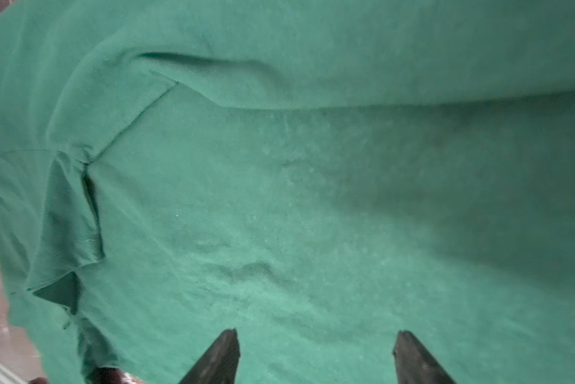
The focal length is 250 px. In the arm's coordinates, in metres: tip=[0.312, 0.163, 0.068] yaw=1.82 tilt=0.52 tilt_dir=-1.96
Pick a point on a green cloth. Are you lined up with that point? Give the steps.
Green cloth: at (318, 160)
Where the gripper would land: (353, 273)
Error right in the image ≈ -0.021 m
Error up in the image ≈ 0.060 m
Image right, in the arm's axes = (cos(yaw), sin(yaw)) = (cos(1.82), sin(1.82)) = (-0.247, 0.969)
Image up, in the arm's axes = (-sin(yaw), cos(yaw)) = (-0.969, -0.247)
Move = error right · image right + error up · image up = -0.021 · (-0.247, 0.969) + 0.060 · (-0.969, -0.247) = (-0.053, -0.035) m
Target = tip + move = (0.312, 0.163) + (-0.053, -0.035) = (0.259, 0.128) m
Length of the move = √((-0.053)² + (-0.035)²) = 0.064 m
Lined up (within 0.02 m)? 0.064 ≥ 0.02, so no
